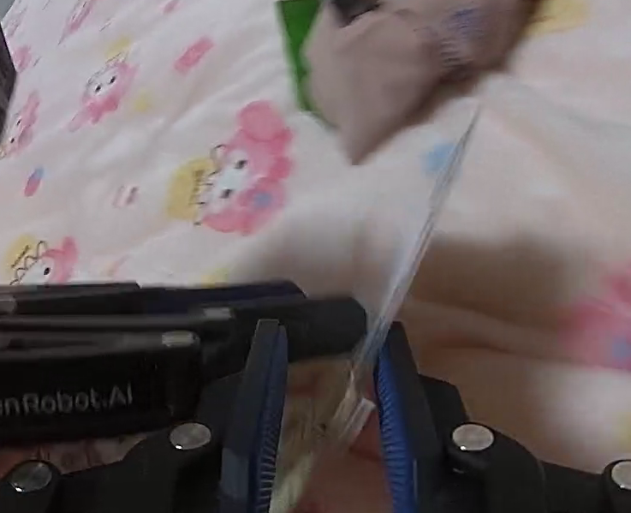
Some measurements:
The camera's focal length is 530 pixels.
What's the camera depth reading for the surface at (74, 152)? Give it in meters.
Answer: As far as I can tell, the surface at (74, 152) is 0.402 meters from the camera.
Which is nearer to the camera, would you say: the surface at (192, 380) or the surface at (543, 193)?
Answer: Of the two, the surface at (192, 380) and the surface at (543, 193), the one nearest the camera is the surface at (192, 380).
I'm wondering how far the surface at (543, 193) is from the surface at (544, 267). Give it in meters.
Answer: Straight-line distance, the surface at (544, 267) to the surface at (543, 193): 0.029 meters.
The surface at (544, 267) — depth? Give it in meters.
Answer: Looking through the camera, the surface at (544, 267) is about 0.178 meters away.
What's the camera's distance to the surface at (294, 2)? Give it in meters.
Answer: The estimated depth of the surface at (294, 2) from the camera is 0.286 meters.
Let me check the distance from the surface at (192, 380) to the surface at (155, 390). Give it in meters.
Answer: The distance separating the surface at (192, 380) and the surface at (155, 390) is roughly 0.009 meters.
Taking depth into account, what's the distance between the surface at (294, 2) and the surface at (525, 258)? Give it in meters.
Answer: The estimated distance from the surface at (525, 258) to the surface at (294, 2) is 0.203 meters.
